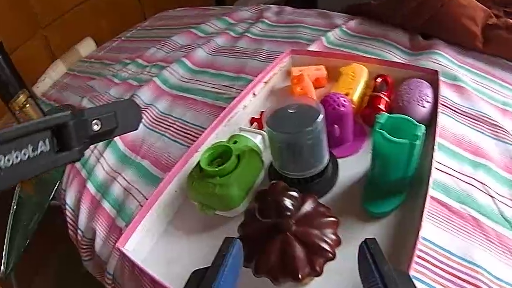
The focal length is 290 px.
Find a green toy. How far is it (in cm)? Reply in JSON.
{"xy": [225, 179], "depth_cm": 19.9}
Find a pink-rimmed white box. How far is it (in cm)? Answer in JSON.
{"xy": [160, 210], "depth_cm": 21.3}
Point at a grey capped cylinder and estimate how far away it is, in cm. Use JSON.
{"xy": [299, 139], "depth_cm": 18.5}
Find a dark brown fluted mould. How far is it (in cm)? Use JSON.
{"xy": [289, 238], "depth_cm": 14.9}
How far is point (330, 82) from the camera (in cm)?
32.8
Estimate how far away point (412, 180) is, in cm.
21.7
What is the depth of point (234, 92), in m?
0.353
